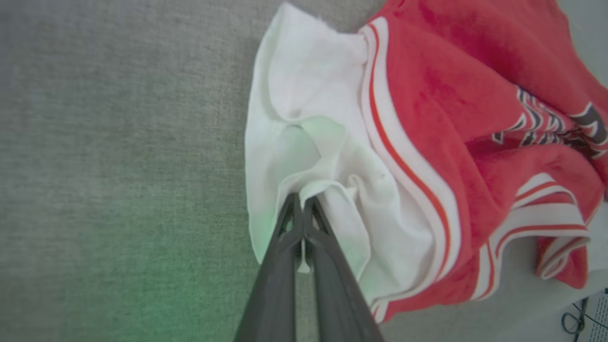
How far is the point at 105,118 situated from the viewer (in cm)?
8.1

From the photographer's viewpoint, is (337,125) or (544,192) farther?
(544,192)

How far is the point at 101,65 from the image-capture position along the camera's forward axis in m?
0.082

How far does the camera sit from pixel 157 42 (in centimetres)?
8.8

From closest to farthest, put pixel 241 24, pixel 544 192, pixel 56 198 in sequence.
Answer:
1. pixel 56 198
2. pixel 241 24
3. pixel 544 192

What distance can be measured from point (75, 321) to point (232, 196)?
0.234 feet

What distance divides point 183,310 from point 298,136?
0.084 m

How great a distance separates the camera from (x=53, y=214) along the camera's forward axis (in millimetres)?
76

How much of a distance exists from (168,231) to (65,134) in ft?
0.160

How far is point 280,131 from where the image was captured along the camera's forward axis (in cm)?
9.9

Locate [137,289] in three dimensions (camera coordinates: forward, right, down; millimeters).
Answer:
(84, -62, 47)

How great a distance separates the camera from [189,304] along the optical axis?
0.090 m

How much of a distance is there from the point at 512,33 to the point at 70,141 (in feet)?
0.762

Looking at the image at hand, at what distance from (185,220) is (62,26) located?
0.084 metres

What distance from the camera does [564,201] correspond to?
145 mm

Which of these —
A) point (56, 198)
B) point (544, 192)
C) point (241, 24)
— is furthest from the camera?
point (544, 192)

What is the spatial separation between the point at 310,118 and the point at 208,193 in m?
0.053

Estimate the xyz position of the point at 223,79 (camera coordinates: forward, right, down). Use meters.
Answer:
(0.094, -0.032, -0.035)

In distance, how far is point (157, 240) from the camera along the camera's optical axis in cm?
8.6

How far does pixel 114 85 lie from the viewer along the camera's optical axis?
83mm

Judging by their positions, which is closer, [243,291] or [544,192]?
[243,291]

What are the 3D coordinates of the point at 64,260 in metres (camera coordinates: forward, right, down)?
(0.077, -0.084, 0.034)

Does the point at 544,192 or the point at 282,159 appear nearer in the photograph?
the point at 282,159
